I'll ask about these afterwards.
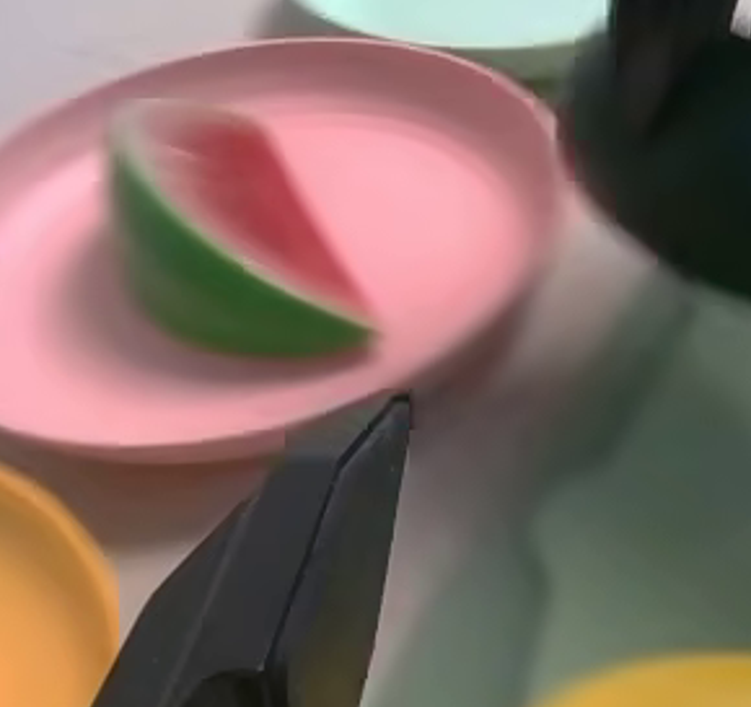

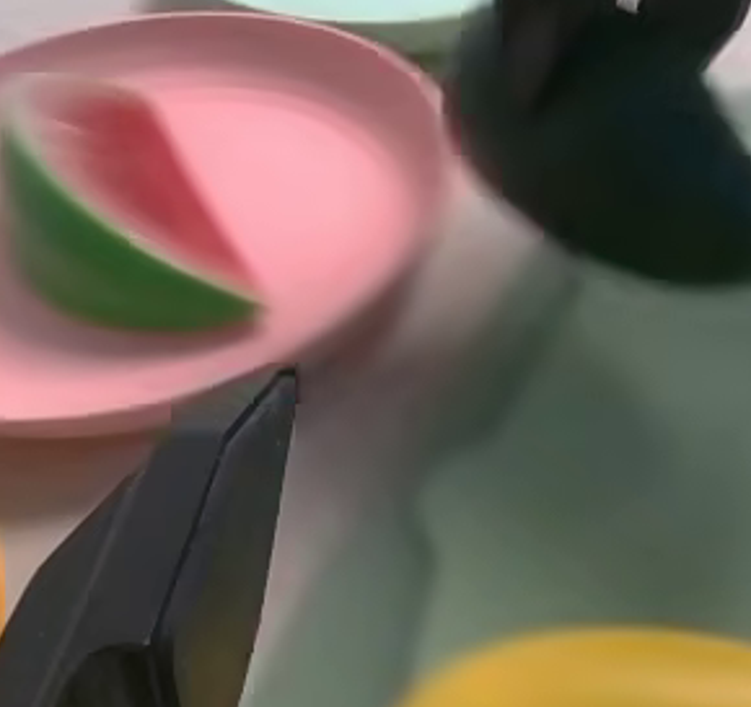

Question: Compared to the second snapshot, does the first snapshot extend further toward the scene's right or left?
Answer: Left

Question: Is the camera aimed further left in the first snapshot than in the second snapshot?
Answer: Yes

